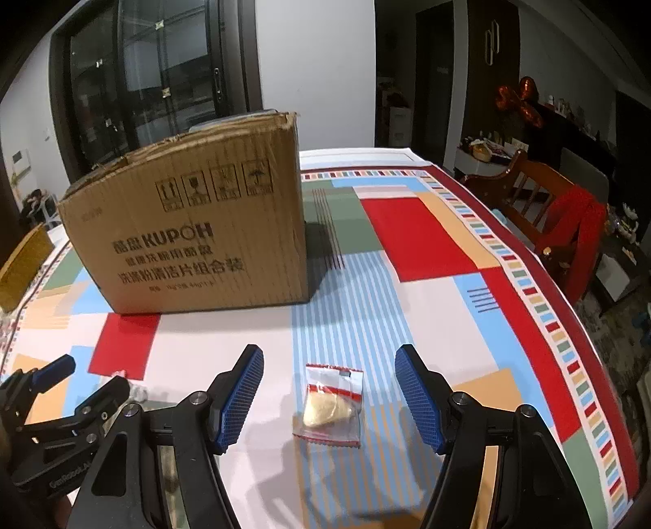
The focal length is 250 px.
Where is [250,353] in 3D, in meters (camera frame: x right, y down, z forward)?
(-0.035, 0.033, 0.105)

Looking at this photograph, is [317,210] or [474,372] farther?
[317,210]

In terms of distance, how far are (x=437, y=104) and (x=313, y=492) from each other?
3.21m

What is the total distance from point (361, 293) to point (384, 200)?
0.20 metres

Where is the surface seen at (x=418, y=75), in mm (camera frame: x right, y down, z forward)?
(1145, -2626, 2272)

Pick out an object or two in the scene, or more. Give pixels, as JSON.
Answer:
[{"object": "clear pouch", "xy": [332, 403]}]

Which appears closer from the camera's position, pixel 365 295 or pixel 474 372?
pixel 474 372

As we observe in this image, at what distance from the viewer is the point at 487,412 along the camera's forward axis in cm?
6.7

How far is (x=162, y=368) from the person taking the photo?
18.0 centimetres

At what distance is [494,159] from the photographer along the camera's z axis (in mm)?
1673

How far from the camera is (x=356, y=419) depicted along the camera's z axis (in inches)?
5.93

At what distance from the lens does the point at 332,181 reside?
1.419 feet

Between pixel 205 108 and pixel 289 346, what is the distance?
338.3 cm

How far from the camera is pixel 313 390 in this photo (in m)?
0.16

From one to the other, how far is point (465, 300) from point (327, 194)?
0.27 meters

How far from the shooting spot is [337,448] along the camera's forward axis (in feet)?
0.46

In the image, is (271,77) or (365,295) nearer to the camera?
(365,295)

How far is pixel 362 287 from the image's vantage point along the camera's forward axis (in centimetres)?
24.3
